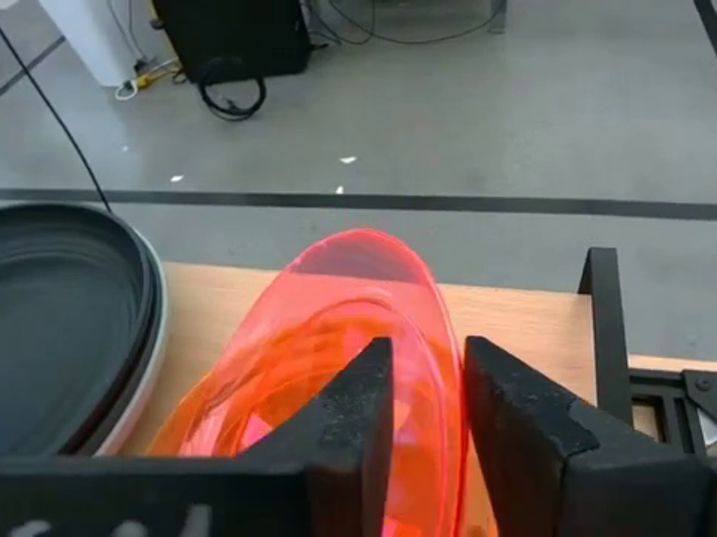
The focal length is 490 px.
**Tell me how far the end effector's fingertips are from the black plate at [35, 275]. Measure in mm.**
around 259 millimetres

